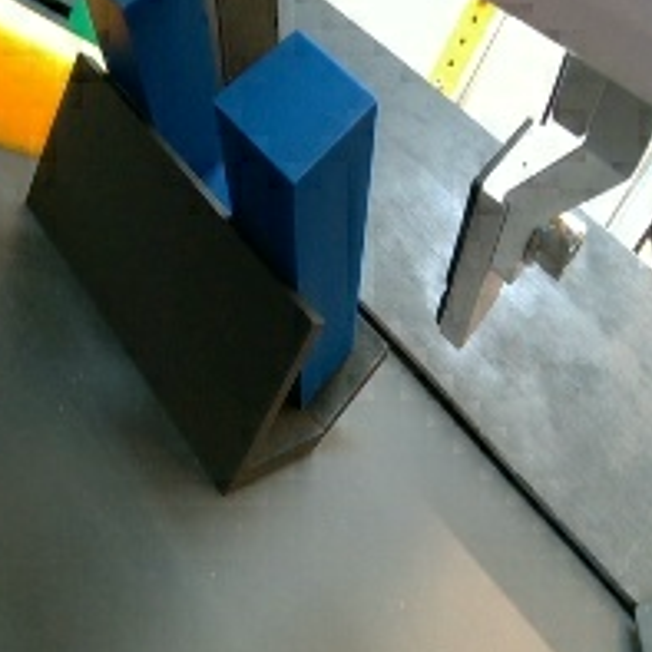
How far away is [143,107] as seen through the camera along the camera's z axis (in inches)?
6.60

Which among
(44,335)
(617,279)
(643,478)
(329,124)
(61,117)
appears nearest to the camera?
(329,124)

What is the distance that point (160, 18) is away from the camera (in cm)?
15.4

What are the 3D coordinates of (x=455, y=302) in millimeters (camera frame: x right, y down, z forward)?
(30, -4, 121)

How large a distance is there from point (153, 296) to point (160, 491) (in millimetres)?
49

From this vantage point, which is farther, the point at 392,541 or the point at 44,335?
the point at 392,541

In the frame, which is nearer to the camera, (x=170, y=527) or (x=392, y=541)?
(x=170, y=527)

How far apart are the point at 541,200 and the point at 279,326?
2.87 inches

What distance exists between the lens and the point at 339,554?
170mm

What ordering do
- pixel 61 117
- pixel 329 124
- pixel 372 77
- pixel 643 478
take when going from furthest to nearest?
1. pixel 372 77
2. pixel 643 478
3. pixel 61 117
4. pixel 329 124

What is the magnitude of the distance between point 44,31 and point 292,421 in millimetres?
162

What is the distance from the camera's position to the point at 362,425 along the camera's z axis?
0.832ft

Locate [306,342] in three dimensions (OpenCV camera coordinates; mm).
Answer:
(-5, 3, 141)

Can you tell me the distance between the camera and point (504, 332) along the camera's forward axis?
0.38 meters

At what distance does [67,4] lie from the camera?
0.44 meters

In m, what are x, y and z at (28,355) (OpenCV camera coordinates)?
(-0.082, 0.006, 0.139)

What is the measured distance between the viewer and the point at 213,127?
197 millimetres

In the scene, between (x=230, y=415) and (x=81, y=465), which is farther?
(x=230, y=415)

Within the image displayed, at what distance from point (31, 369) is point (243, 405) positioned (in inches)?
2.26

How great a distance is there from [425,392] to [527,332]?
8.8 cm

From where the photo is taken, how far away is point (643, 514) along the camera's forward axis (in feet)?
1.09

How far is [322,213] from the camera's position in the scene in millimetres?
137
